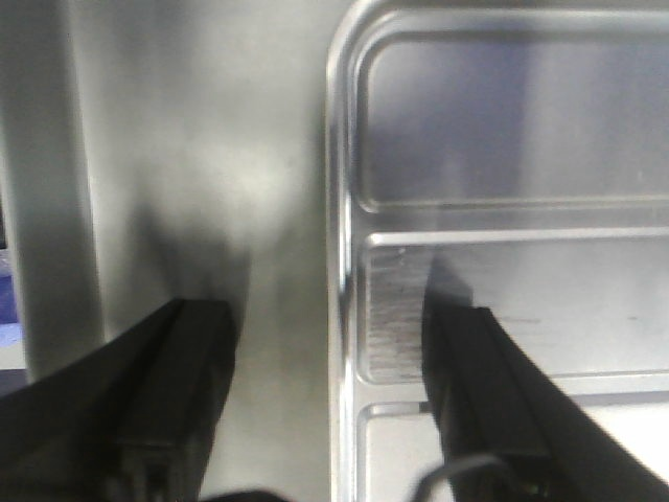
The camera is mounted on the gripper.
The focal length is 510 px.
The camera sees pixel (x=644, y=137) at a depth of 11.7 centimeters.
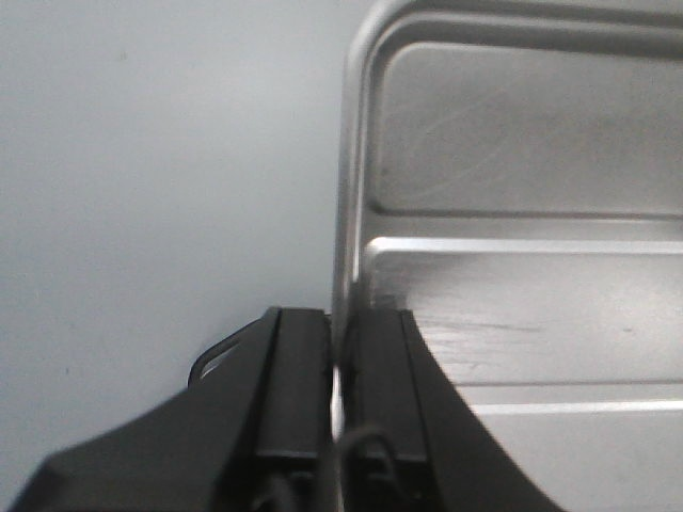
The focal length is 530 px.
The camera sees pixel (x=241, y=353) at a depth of 9.9 centimeters.
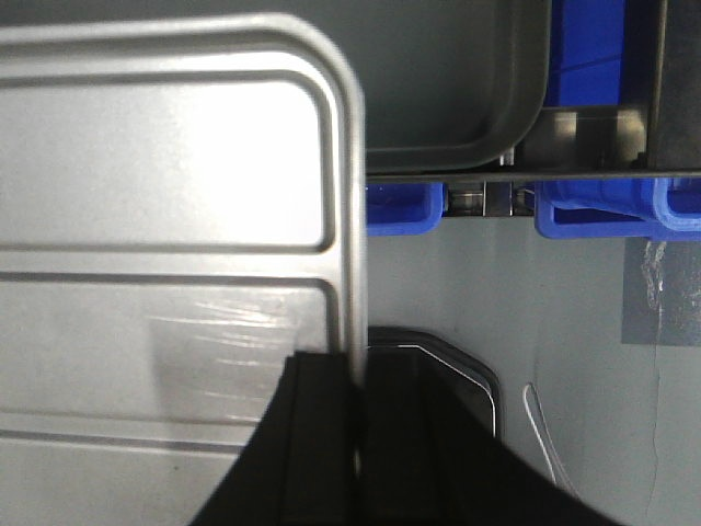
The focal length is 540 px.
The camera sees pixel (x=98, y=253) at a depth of 13.2 centimeters.
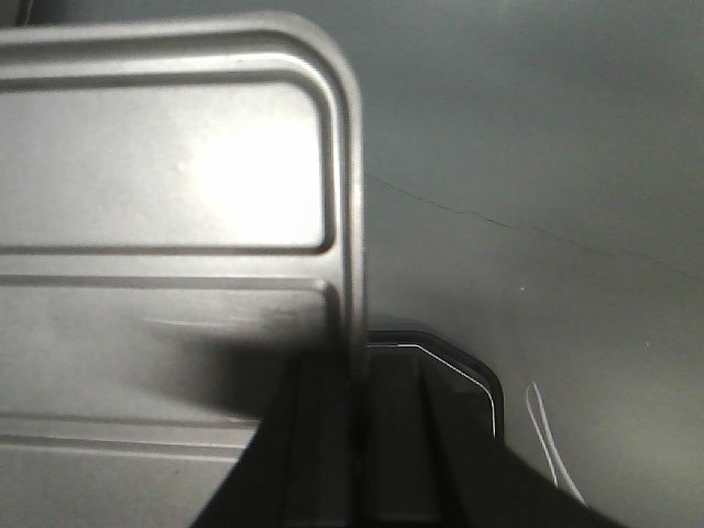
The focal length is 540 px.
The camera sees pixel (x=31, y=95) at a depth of 11.6 centimeters.
